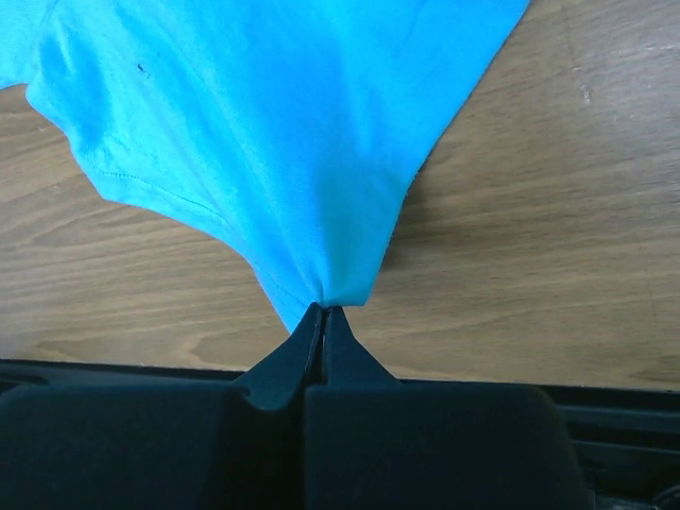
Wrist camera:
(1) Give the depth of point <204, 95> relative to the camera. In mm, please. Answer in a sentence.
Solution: Along the camera's viewing axis, point <204, 95> is 159 millimetres out.
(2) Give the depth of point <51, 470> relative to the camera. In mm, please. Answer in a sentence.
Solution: Along the camera's viewing axis, point <51, 470> is 30 millimetres out.
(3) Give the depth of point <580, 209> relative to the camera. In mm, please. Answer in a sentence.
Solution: Along the camera's viewing axis, point <580, 209> is 138 millimetres out.
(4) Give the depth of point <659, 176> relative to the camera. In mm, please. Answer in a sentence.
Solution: Along the camera's viewing axis, point <659, 176> is 124 millimetres out.
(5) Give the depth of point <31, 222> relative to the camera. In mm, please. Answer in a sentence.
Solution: Along the camera's viewing axis, point <31, 222> is 259 millimetres out.
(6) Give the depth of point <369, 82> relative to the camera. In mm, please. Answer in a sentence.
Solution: Along the camera's viewing axis, point <369, 82> is 136 millimetres out.
